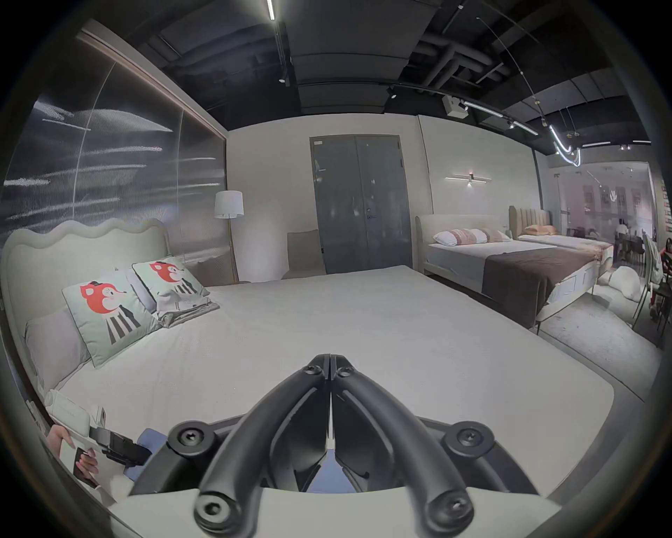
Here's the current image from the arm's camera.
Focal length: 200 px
1. What's the distance to the surface at (394,98) from the camera position?
approx. 2.53 metres
2. In three-dimensional space, how far apart are the surface at (390,165) and the surface at (394,98)?
approx. 1.37 metres
3. what is distance of the surface at (390,165) to the camera
approx. 2.79 metres
4. what's the gap in depth from the surface at (358,354) to the surface at (349,223)
approx. 2.45 metres
